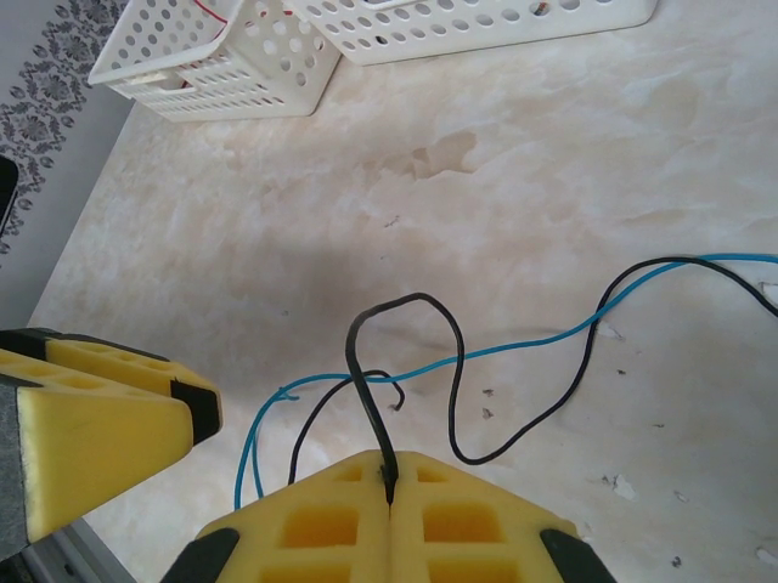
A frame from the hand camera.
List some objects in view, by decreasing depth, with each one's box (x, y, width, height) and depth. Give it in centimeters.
- white plastic basket: [89, 0, 250, 121], 30.7 cm
- white plastic basket: [289, 0, 369, 64], 28.2 cm

